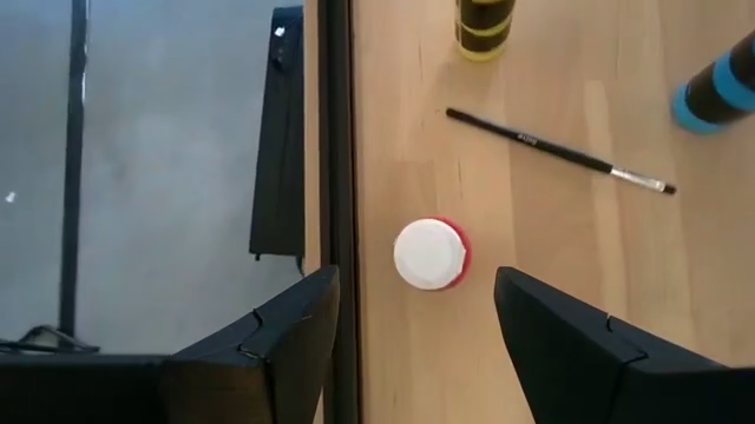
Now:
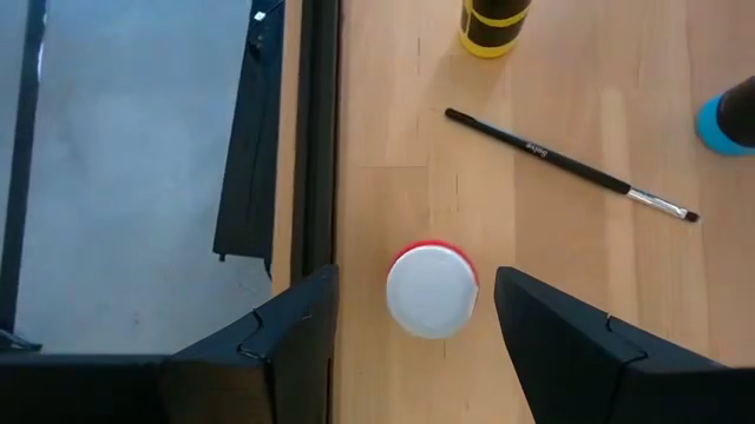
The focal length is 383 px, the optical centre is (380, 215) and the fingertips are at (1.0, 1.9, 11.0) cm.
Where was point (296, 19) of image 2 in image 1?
[314, 37]
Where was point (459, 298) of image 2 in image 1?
[448, 255]
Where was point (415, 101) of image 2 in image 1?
[420, 104]
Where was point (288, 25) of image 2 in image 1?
[307, 40]
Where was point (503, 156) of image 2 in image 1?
[498, 147]
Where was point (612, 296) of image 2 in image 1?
[602, 267]
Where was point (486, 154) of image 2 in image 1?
[484, 146]
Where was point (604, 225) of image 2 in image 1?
[592, 203]
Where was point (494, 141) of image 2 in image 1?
[490, 134]
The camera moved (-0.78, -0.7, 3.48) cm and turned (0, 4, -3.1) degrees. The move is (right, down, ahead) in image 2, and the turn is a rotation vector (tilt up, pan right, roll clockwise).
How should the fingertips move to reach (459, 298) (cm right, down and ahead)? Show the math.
In image 1: (448, 255)
Lens distortion: small
Without the rotation = (448, 255) rotated by (0, -4, 3.1) degrees = (418, 257)
Shift in x = 418 − 459 = -41 px
Pixels from centre = 418 − 380 = 38 px
Depth = (focal length × move right − pixels from centre × move ahead) ÷ shift = (383 × (-0.78) − 38 × 3.48) ÷ (-41) = (-298.74 − 132.24) ÷ (-41) = -430.98 ÷ (-41) = 10.5 cm
Right of the camera = (x − centre x) × depth ÷ focal length = (459 − 380) × 10.5 ÷ 383 = 2.2 cm
Down from the camera = (y − centre y) × depth ÷ focal length = (298 − 215) × 10.5 ÷ 383 = 2.3 cm
From the fingertips = (right, down, depth) − fingertips = (2.2, 2.3, 10.5) − (1.0, 1.9, 11.0) = (1.2, 0.4, -0.5) cm
Between the fingers? yes
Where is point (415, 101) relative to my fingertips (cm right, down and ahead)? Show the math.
In image 1: (420, 104)
Lens distortion: small
Without the rotation = (420, 104) rotated by (0, -4, 3.1) degrees = (399, 106)
Shift in x = 399 − 415 = -16 px
Pixels from centre = 399 − 380 = 19 px
Depth = (focal length × move right − pixels from centre × move ahead) ÷ shift = (383 × (-0.78) − 19 × 3.48) ÷ (-16) = (-298.74 − 66.12) ÷ (-16) = -364.86 ÷ (-16) = 22.8 cm
Right of the camera = (x − centre x) × depth ÷ focal length = (415 − 380) × 22.8 ÷ 383 = 2.1 cm
Down from the camera = (y − centre y) × depth ÷ focal length = (101 − 215) × 22.8 ÷ 383 = -6.8 cm
From the fingertips = (right, down, depth) − fingertips = (2.1, -6.8, 22.8) − (1.0, 1.9, 11.0) = (1.1, -8.7, 11.8) cm
Between the fingers? no
